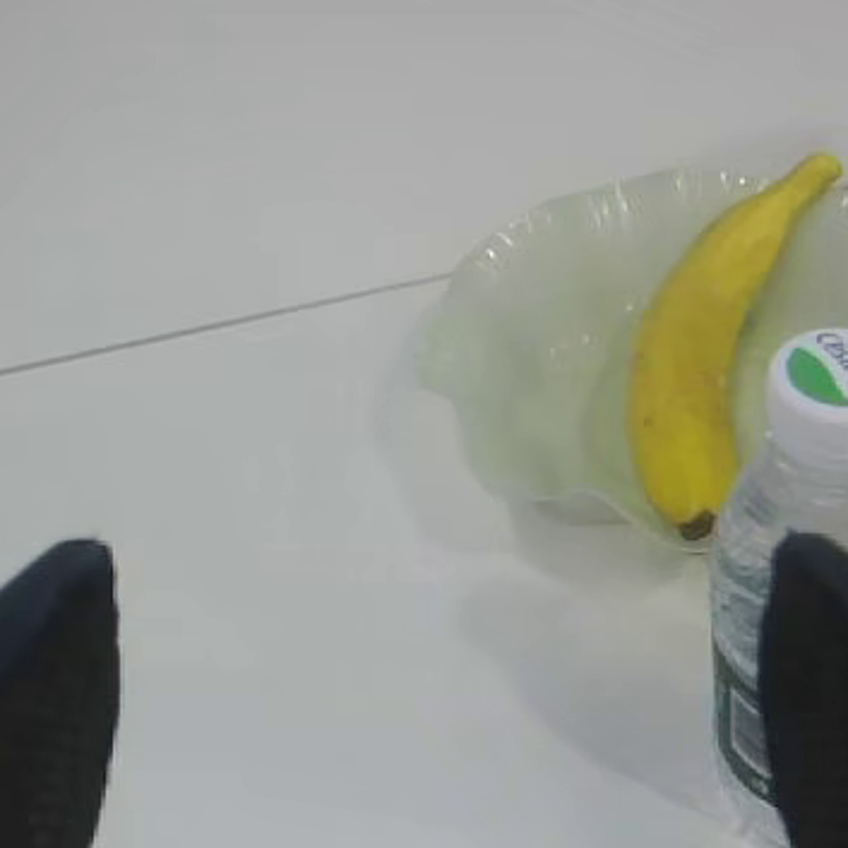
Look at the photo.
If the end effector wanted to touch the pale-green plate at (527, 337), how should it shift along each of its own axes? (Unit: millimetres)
46 mm to the right / 129 mm down / 387 mm forward.
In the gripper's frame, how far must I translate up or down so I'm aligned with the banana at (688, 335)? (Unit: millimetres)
108 mm down.
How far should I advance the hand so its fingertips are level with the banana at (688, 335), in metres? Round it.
About 0.34 m.
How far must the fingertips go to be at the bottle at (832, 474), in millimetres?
About 176 mm.
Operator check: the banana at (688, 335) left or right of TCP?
Right.
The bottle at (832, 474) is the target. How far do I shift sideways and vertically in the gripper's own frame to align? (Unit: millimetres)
92 mm to the right / 59 mm down.
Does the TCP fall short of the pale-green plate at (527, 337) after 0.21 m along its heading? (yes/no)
Yes.
